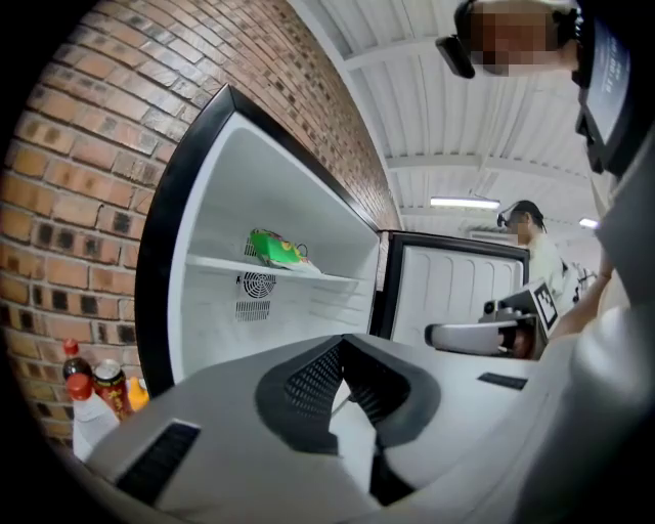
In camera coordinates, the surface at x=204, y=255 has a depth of 9.1 inches.
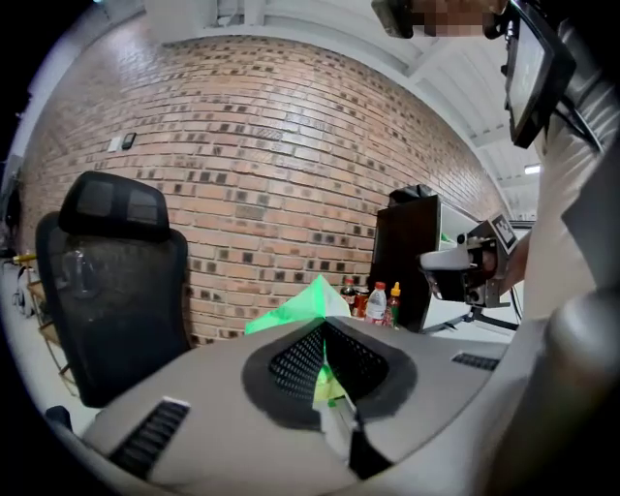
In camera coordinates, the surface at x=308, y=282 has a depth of 24.6 inches.
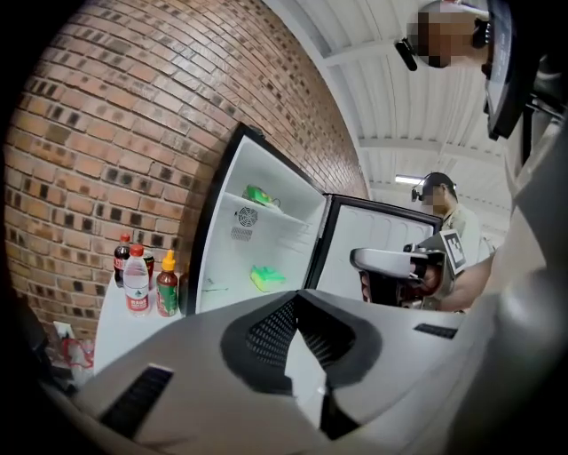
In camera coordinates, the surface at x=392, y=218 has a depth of 15.7 inches.
